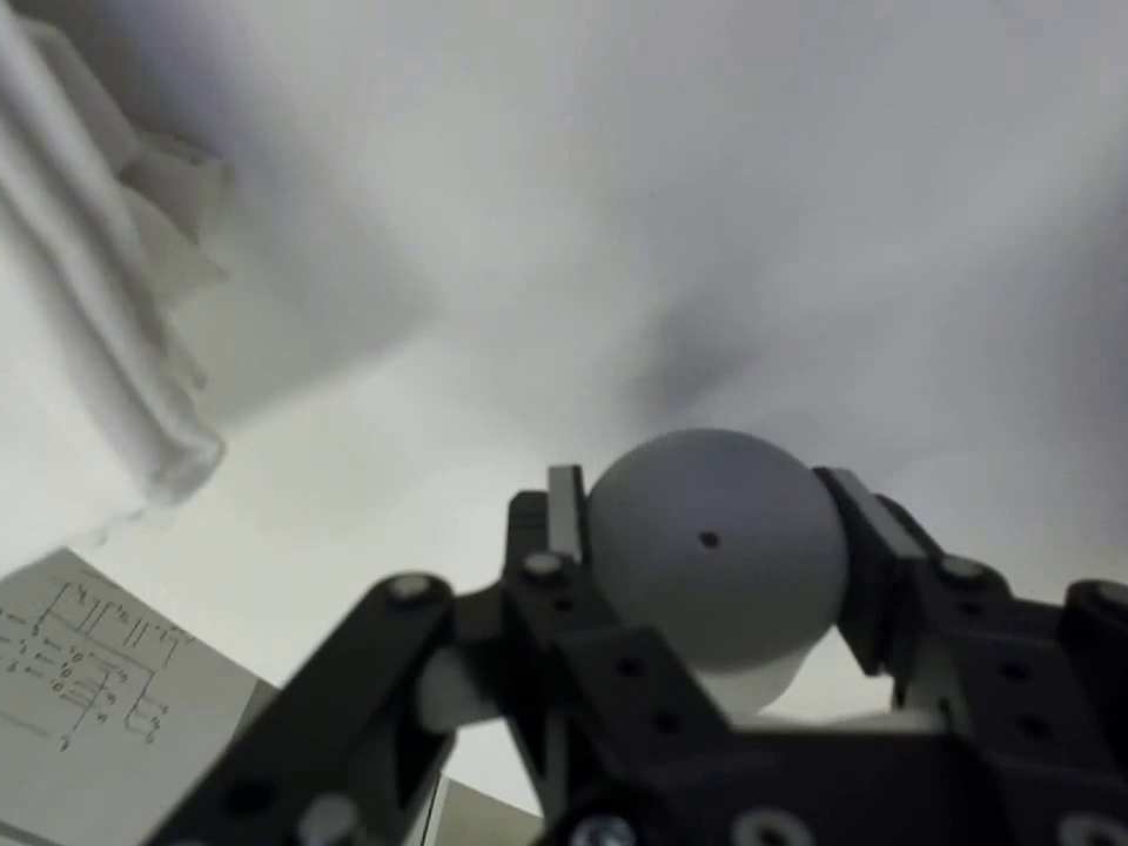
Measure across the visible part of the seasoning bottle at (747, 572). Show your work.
Physical size ≈ 4.9 cm
Edge pixels: (621, 457), (819, 638)
Size in pixels = √((819 − 621)² + (638 − 457)²) = 268 px
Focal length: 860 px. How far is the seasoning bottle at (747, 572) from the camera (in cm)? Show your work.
Distance from the camera = focal length × physical size ÷ size in pixels = 860 × 4.9 ÷ 268 = 15.7 cm
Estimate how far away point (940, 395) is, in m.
0.181
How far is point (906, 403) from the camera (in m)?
0.184
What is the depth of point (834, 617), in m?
0.149
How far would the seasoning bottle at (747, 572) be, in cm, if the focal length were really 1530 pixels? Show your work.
Distance from the camera = focal length × physical size ÷ size in pixels = 1530 × 4.9 ÷ 268 = 28.0 cm
